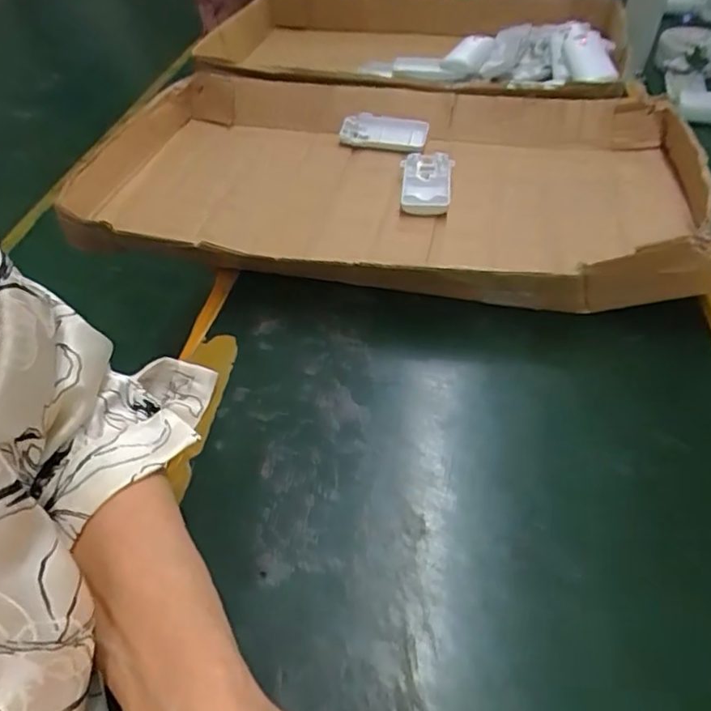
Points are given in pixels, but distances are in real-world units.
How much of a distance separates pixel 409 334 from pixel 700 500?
0.22 metres

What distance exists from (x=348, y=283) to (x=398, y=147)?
8.59 inches

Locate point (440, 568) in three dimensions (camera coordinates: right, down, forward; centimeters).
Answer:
(4.6, 11.6, 31.9)

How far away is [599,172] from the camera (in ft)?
2.02

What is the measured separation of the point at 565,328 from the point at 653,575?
0.625 ft

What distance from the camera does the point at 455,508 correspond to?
1.134 ft

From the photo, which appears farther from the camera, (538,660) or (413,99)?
(413,99)

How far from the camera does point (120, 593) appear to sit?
238mm

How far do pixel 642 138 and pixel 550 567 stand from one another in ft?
1.59

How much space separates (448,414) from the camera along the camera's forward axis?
39.1cm

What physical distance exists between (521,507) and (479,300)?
17.0 centimetres

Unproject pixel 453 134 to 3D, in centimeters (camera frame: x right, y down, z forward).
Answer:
(10.8, -24.4, 64.3)

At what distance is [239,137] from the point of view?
0.69m

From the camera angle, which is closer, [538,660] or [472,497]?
[538,660]

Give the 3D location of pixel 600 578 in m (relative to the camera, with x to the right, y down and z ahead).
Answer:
(0.131, 0.120, 0.316)

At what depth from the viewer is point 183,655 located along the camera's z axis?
21.4 centimetres

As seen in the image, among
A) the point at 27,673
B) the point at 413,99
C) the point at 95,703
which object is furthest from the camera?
the point at 413,99

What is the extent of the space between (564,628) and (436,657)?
0.221 ft

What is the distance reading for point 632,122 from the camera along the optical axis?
0.62 m

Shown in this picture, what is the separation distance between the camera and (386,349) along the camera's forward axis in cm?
43.4

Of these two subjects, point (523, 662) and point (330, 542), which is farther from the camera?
point (330, 542)

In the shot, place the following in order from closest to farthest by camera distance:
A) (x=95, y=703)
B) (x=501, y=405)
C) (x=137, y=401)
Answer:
(x=95, y=703), (x=137, y=401), (x=501, y=405)

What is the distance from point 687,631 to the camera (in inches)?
11.57
